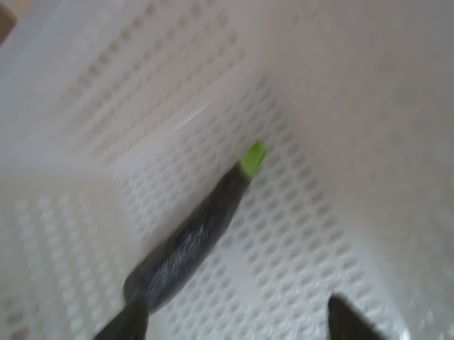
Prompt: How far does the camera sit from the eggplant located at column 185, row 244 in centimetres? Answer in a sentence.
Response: Judging by eye, the eggplant located at column 185, row 244 is 16 cm from the camera.

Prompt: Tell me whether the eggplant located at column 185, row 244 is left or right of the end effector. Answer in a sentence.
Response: With the gripper as reference, the eggplant located at column 185, row 244 sits to the left.

